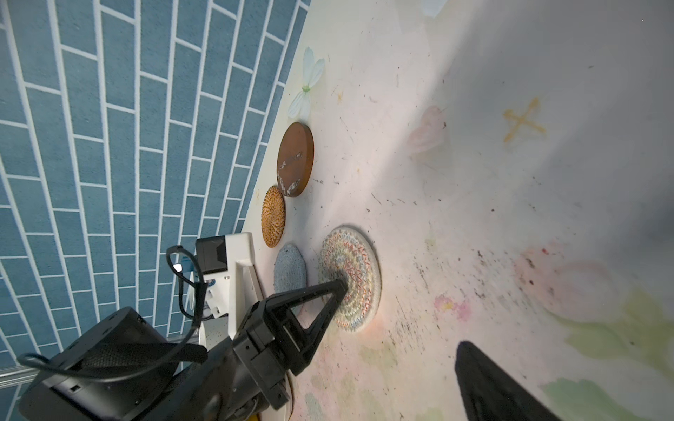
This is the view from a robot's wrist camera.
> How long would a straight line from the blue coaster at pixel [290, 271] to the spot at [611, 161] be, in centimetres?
Around 35 centimetres.
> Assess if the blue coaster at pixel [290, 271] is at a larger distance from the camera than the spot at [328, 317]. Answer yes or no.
Yes.
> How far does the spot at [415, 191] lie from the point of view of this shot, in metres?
Around 0.20 metres.
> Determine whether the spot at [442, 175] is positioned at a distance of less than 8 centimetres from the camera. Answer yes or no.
No.
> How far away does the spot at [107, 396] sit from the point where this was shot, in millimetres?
Around 167 millimetres.
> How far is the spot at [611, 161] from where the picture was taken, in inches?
Around 5 inches.
